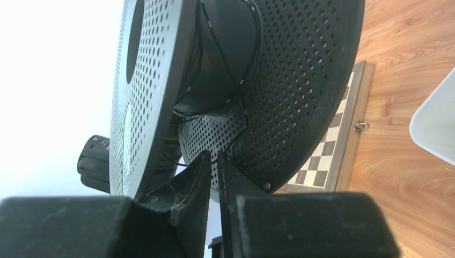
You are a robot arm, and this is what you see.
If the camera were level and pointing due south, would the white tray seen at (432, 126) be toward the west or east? West.
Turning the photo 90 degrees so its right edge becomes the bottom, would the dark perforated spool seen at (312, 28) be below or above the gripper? Below.
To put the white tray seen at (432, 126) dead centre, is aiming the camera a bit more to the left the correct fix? No.
